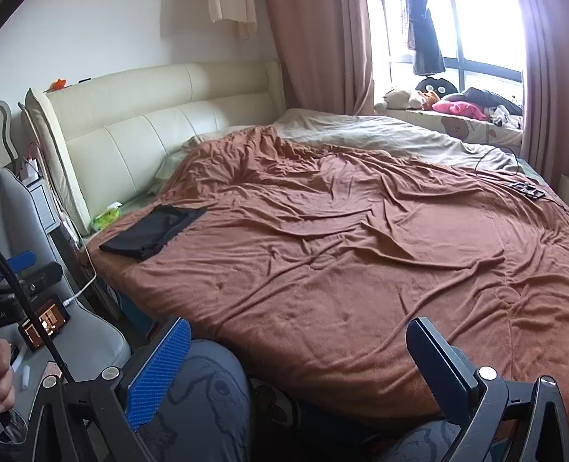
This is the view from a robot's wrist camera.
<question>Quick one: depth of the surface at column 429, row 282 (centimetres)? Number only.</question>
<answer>40</answer>
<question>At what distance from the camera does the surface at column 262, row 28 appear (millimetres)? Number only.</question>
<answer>1706</answer>
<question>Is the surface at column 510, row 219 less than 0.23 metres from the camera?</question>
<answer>nope</answer>
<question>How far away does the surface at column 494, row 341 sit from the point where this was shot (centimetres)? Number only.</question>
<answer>26</answer>
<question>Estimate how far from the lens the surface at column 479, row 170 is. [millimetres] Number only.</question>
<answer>817</answer>
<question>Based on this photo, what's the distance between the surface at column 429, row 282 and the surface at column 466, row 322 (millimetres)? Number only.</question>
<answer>113</answer>
